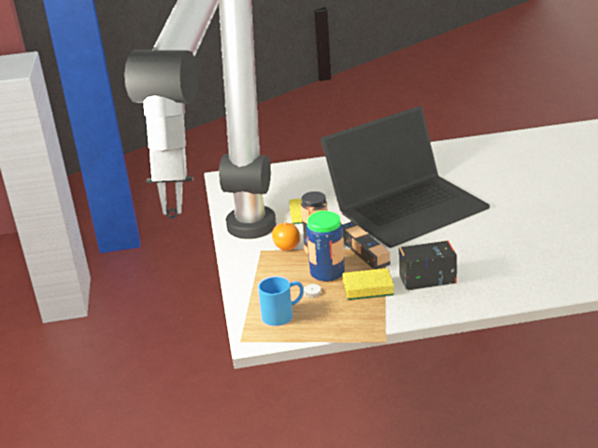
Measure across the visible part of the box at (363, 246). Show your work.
True span ≈ 5.4 cm
Opposite edges: (357, 255), (371, 238)
Span in the image = √((371 − 357)² + (255 − 238)²) = 22 px
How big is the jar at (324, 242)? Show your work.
True span ≈ 16.3 cm
Opposite edges: (323, 211), (327, 281)
Span in the image = √((327 − 323)² + (281 − 211)²) = 70 px
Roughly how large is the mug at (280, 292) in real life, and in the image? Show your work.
True span ≈ 10.2 cm
Opposite edges: (279, 276), (284, 323)
Span in the image = √((284 − 279)² + (323 − 276)²) = 47 px
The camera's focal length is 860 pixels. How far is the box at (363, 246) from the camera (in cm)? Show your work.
Distance from the camera = focal length × true span / span in the image = 860 × 5.4 / 22 = 211.1 cm
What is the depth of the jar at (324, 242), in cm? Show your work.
Distance from the camera = focal length × true span / span in the image = 860 × 16.3 / 70 = 200.3 cm
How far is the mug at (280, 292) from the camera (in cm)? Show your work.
Distance from the camera = focal length × true span / span in the image = 860 × 10.2 / 47 = 186.6 cm
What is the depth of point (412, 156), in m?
2.363
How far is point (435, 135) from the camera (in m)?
4.522
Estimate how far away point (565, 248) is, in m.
2.059
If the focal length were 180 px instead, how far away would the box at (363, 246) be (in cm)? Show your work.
Distance from the camera = focal length × true span / span in the image = 180 × 5.4 / 22 = 44.2 cm
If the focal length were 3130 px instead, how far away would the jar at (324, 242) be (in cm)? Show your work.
Distance from the camera = focal length × true span / span in the image = 3130 × 16.3 / 70 = 728.8 cm
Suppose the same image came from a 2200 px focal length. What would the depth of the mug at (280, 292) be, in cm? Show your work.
Distance from the camera = focal length × true span / span in the image = 2200 × 10.2 / 47 = 477.4 cm
